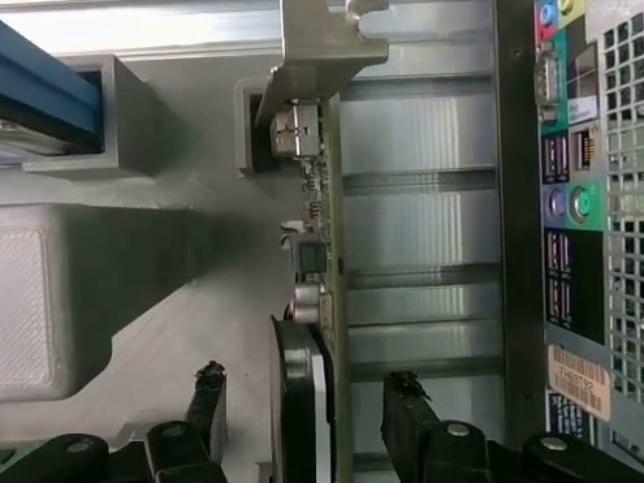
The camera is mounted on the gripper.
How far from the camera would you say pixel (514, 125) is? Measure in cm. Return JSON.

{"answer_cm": 20.0}

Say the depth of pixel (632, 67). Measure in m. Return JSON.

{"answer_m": 0.148}

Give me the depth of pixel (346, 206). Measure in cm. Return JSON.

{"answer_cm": 21.7}

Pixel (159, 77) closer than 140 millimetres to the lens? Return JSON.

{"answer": false}

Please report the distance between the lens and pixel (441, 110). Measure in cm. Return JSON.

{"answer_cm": 21.6}

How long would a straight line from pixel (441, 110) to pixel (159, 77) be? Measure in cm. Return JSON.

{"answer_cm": 11.7}

